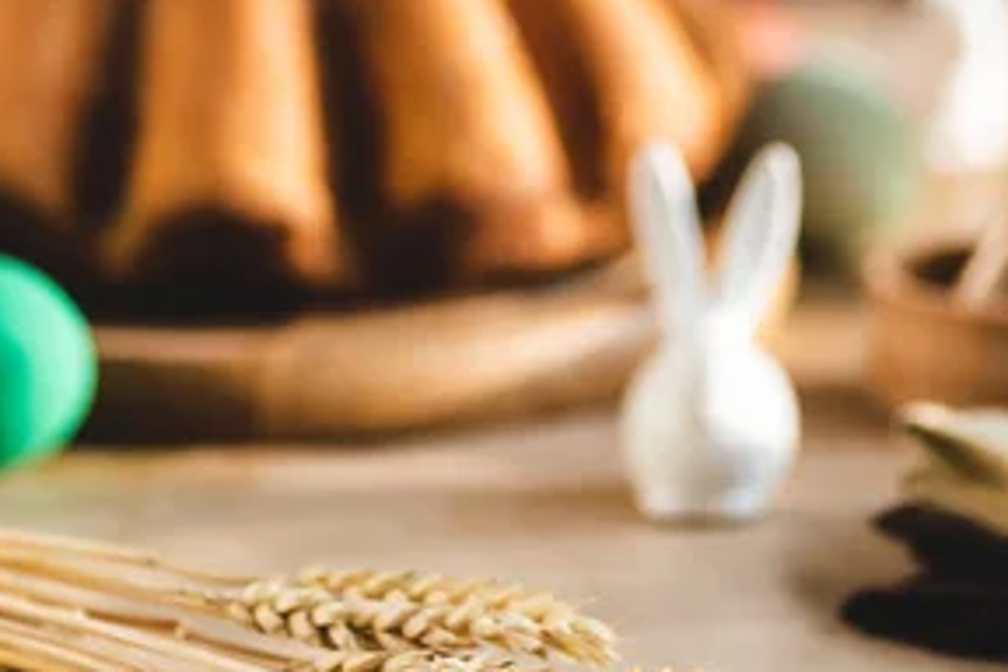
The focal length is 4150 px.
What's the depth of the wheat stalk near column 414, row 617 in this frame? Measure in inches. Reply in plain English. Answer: I'd estimate 32.6 inches.
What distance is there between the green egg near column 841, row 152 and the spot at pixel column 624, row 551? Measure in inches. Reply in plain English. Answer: It's about 9.6 inches.
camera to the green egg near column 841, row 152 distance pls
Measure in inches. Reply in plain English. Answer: Looks like 48.0 inches.
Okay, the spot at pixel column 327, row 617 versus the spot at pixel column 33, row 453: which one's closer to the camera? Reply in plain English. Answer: The spot at pixel column 327, row 617 is closer to the camera.
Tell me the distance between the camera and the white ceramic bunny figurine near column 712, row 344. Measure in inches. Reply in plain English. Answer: Approximately 40.0 inches.
